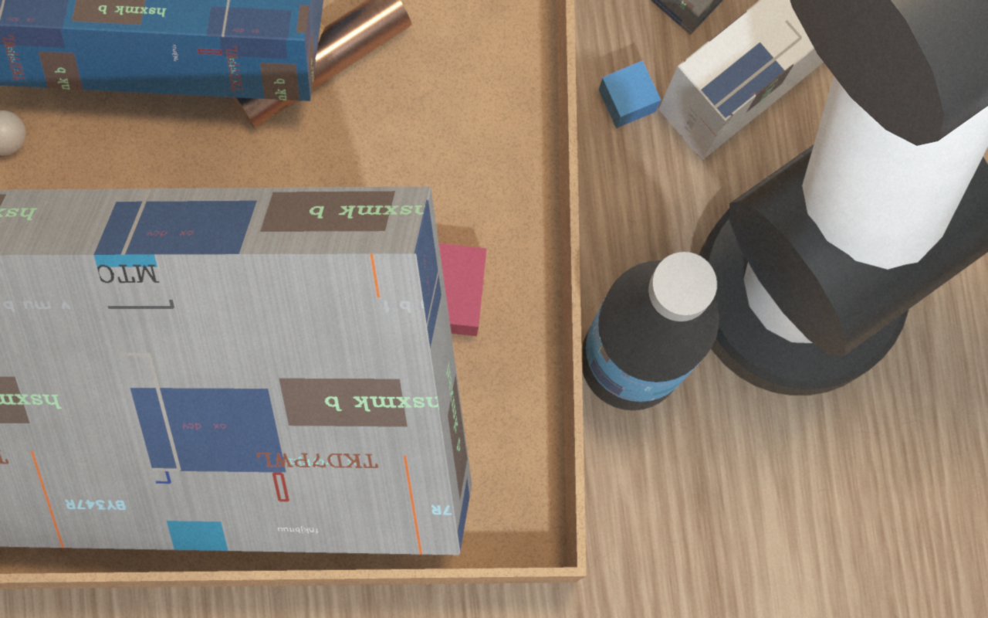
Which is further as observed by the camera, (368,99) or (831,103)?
(368,99)

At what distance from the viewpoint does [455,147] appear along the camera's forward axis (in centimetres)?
120.0

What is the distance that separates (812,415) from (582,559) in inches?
7.12

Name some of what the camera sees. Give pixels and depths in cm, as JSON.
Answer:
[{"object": "bottle", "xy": [651, 331], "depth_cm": 101.0}]

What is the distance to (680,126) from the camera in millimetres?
1197

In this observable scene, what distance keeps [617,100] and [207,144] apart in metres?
0.239

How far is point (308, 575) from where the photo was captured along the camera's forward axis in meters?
1.082

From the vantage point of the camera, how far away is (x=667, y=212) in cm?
120.1

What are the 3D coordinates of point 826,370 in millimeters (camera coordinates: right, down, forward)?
(187, 34, 1153)

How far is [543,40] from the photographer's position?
121.4 centimetres

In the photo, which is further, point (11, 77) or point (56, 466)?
point (11, 77)

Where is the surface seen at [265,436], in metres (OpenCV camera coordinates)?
(-0.115, 0.064, 1.032)

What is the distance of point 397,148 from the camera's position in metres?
1.199

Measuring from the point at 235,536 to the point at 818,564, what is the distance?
1.094 feet

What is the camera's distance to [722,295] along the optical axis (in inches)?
45.60

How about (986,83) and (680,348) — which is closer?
(986,83)

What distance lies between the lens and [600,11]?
122.2 centimetres

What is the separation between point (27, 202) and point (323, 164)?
0.756 ft
